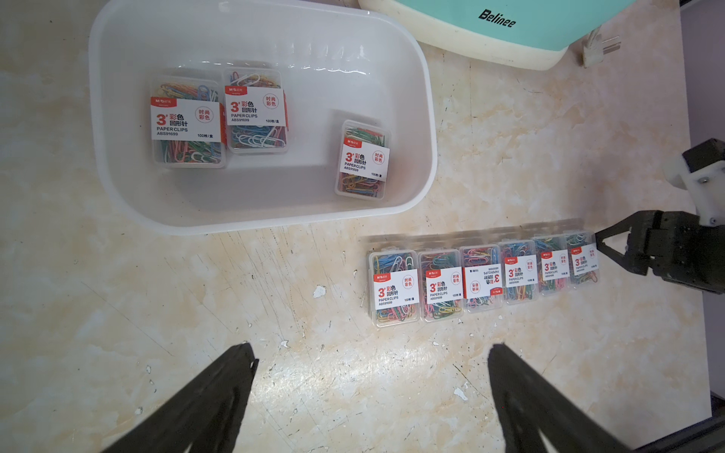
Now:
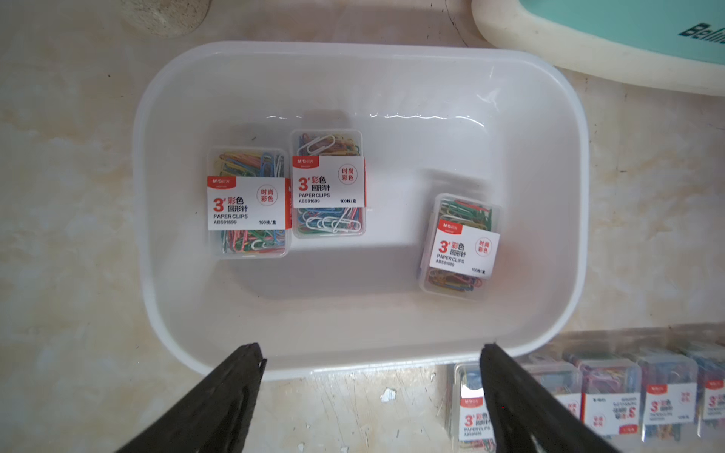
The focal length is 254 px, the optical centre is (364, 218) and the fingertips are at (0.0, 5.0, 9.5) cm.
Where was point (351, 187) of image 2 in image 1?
[274, 110]
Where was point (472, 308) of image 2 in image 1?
[376, 206]
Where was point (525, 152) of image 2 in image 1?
[401, 93]
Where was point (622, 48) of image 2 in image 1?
[452, 27]
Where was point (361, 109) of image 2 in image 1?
[281, 60]
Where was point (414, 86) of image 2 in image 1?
[316, 38]
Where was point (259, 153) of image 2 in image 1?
[196, 86]
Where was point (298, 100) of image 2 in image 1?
[227, 48]
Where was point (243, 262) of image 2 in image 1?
[186, 174]
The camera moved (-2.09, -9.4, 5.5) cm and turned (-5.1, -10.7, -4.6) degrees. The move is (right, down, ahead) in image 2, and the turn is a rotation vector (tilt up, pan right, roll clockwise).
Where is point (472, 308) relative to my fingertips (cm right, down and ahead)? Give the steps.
Same point in image 1: (376, 206)
Lens distortion: small
Without the rotation = (376, 206) rotated by (5.1, 10.7, 4.6) degrees = (427, 185)
Shift in y = 185 - 308 = -123 px
Pixels from centre = 185 - 218 = -33 px
Depth = (focal length × move down - pixels from centre × move ahead) / shift = (254 × (-9.4) - (-33) × 5.5) / (-123) = (-2387.6 - (-181.5)) / (-123) = -2206.1 / (-123) = 17.9 cm
Right of the camera ≈ 7.7 cm
Down from the camera ≈ 6.0 cm
From the fingertips = (right, down, depth) - fingertips = (7.7, 6.0, 17.9) - (0.0, 5.0, 9.5) = (7.7, 1.0, 8.4) cm
Is that point where the fingertips would close? no
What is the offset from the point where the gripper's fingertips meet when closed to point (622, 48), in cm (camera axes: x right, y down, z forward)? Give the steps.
Same point in image 1: (452, 27)
Lens distortion: small
Without the rotation = (452, 27) rotated by (5.1, 10.7, 4.6) degrees = (539, -22)
Shift in x = 539 - 622 = -83 px
Pixels from centre = 539 - 364 = 175 px
Depth = (focal length × move right - pixels from centre × move ahead) / shift = (254 × (-2.09) - 175 × 5.5) / (-83) = (-530.86 - 962.5) / (-83) = -1493.36 / (-83) = 18.0 cm
Right of the camera ≈ 18.4 cm
Down from the camera ≈ -11.4 cm
From the fingertips = (right, down, depth) - fingertips = (18.4, -11.4, 18.0) - (0.0, 5.0, 9.5) = (18.4, -16.4, 8.5) cm
Is that point where the fingertips would close? no
